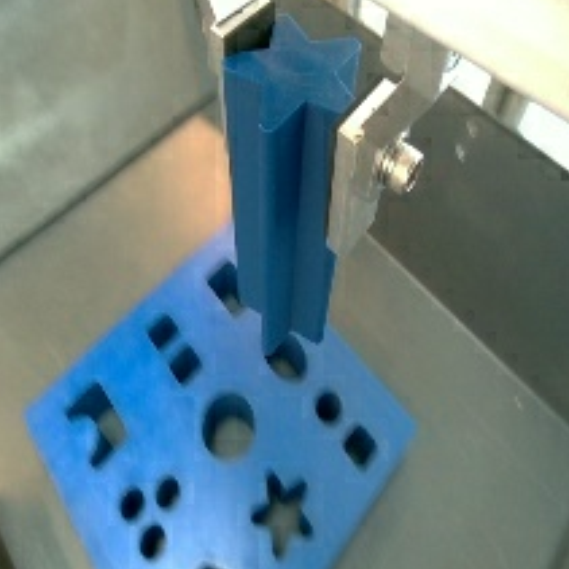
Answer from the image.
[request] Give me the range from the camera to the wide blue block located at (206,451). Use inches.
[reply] 13.1
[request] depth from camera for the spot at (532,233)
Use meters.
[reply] 0.350
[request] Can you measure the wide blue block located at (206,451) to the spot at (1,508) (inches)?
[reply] 7.4
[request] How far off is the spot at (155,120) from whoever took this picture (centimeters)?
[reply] 54.0
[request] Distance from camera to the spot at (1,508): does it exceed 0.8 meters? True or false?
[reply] False
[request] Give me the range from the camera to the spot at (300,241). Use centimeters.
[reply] 14.9
